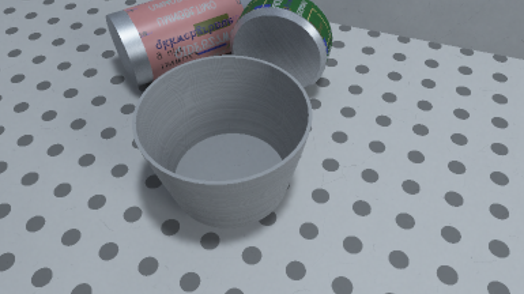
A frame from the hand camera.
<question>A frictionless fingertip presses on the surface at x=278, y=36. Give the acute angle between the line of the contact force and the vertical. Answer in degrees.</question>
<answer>90</answer>
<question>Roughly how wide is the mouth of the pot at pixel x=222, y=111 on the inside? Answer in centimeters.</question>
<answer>11.0</answer>
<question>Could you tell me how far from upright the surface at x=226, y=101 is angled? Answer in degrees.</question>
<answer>10</answer>
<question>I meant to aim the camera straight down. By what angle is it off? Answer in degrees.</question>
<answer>40</answer>
